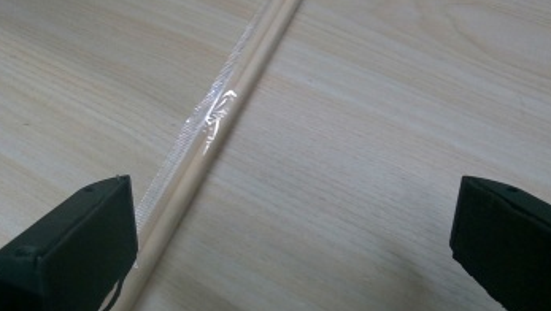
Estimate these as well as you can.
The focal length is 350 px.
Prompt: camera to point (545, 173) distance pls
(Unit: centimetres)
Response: 12.3 centimetres

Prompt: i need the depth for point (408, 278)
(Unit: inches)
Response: 4.2 inches

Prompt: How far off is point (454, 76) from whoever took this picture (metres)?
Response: 0.142 metres

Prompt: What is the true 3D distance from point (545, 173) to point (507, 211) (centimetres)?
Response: 7.0 centimetres

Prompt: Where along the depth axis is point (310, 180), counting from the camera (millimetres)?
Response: 121 millimetres

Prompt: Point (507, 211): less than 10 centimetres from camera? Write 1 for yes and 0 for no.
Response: 1

